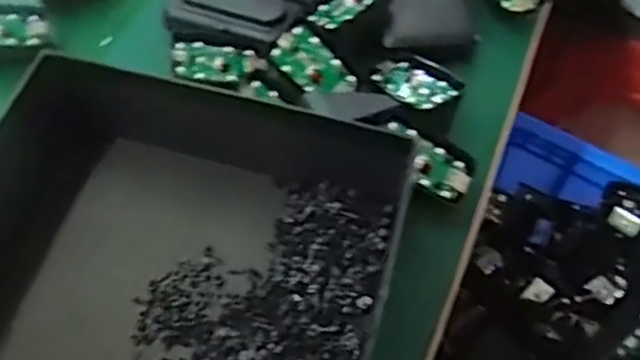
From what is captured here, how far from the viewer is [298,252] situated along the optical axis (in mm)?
426

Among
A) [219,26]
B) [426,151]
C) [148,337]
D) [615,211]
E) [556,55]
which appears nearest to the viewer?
[148,337]

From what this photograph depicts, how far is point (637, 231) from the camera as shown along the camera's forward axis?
66.9cm

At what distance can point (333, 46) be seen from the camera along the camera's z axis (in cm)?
47.9

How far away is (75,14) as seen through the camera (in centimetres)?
53.5

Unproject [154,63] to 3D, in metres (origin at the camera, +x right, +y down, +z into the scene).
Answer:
(-0.125, -0.087, 0.511)

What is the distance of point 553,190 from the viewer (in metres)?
0.732

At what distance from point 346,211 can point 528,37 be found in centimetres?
21.5

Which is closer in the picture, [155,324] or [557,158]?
[155,324]

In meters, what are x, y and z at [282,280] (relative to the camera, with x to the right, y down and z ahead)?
(-0.023, 0.061, 0.418)

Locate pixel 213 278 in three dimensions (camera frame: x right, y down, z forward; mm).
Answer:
(-66, 61, 424)

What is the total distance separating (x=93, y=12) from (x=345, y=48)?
0.212 m

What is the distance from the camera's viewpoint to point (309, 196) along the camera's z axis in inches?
17.47

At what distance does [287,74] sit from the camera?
478 mm

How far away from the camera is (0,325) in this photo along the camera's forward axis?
1.350ft

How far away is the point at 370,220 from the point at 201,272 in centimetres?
11.0

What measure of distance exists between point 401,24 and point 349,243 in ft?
0.571

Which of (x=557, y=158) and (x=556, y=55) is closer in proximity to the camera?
(x=557, y=158)

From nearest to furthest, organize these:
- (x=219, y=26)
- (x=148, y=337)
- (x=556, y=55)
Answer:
(x=148, y=337) → (x=219, y=26) → (x=556, y=55)

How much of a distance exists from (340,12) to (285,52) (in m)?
0.050

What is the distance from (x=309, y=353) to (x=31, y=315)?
0.568 feet

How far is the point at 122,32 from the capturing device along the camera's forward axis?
532 mm
